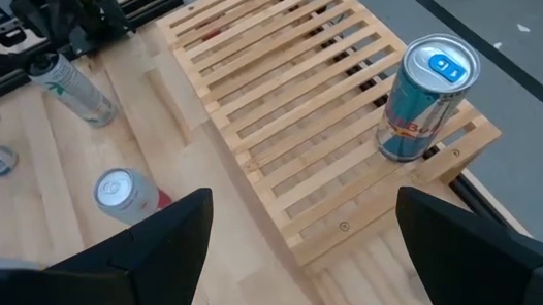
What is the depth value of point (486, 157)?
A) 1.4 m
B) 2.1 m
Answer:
A) 1.4 m
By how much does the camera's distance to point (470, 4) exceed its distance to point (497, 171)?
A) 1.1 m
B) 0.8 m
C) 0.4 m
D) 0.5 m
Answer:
C) 0.4 m
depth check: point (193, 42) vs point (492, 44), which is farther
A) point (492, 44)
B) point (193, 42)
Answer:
A) point (492, 44)
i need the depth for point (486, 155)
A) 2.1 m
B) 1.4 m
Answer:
B) 1.4 m
